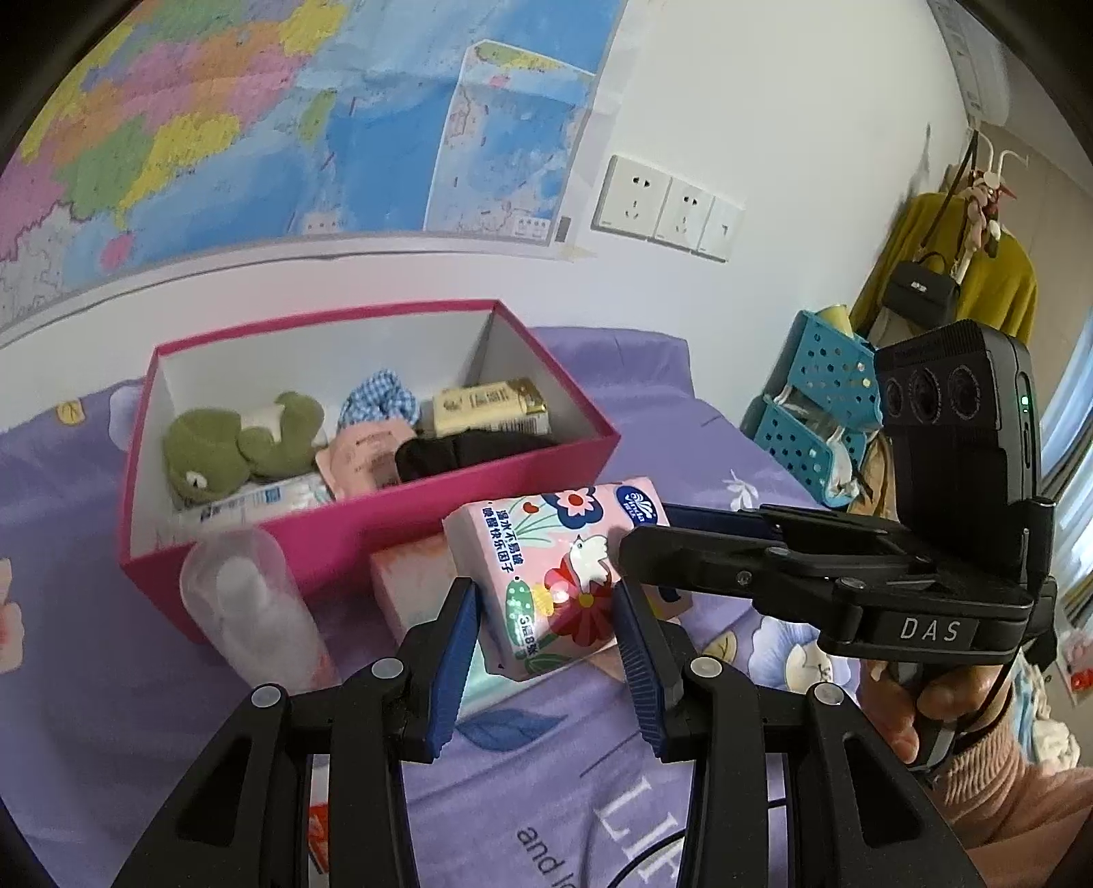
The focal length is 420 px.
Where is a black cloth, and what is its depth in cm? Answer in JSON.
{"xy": [423, 458], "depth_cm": 21.5}
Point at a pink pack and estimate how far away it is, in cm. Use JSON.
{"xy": [537, 556], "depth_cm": 11.8}
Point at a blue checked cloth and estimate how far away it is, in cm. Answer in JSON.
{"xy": [381, 399], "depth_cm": 32.1}
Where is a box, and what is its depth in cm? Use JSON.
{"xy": [438, 346], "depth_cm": 33.9}
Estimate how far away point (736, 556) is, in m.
0.111
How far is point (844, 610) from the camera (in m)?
0.079
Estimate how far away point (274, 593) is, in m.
0.120
